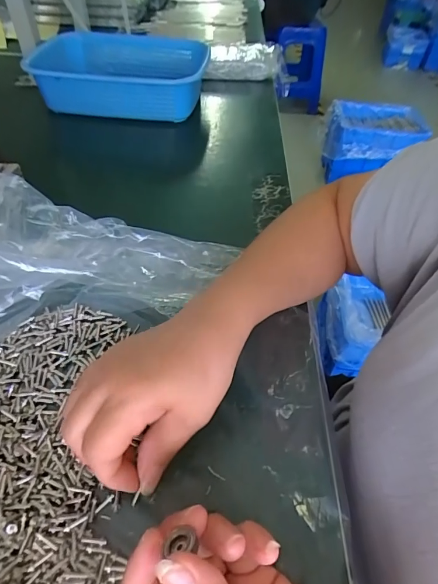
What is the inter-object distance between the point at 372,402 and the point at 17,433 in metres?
0.248

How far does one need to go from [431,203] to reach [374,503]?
200 mm

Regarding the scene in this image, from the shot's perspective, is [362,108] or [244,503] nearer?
[244,503]

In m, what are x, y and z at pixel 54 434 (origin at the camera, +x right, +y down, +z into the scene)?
(-0.118, 0.102, 0.278)

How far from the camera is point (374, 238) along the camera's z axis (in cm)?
30.6

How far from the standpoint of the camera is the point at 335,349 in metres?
0.919

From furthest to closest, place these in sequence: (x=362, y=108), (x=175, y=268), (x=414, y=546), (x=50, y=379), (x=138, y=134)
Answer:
(x=362, y=108) > (x=138, y=134) > (x=175, y=268) > (x=50, y=379) > (x=414, y=546)

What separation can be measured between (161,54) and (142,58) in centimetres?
4.2

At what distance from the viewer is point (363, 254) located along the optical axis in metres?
0.323

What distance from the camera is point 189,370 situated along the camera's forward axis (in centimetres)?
23.3

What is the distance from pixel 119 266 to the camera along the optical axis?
0.340m

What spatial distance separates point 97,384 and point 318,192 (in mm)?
269

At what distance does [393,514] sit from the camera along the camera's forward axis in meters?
0.220

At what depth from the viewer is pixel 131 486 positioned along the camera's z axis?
0.794 feet

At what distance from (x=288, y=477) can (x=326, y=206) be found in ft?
0.779

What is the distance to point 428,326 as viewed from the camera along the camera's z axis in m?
0.230

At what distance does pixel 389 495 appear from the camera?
22.4cm

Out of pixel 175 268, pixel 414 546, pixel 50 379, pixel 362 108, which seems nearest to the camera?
pixel 414 546

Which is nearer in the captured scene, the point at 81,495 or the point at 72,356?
the point at 81,495

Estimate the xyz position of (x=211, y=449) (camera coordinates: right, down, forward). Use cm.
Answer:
(-0.5, 11.5, 28.2)

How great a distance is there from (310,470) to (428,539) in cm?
9.0

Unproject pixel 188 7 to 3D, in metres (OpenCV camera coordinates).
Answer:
(-0.088, -0.824, 1.058)

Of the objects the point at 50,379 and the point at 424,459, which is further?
the point at 50,379
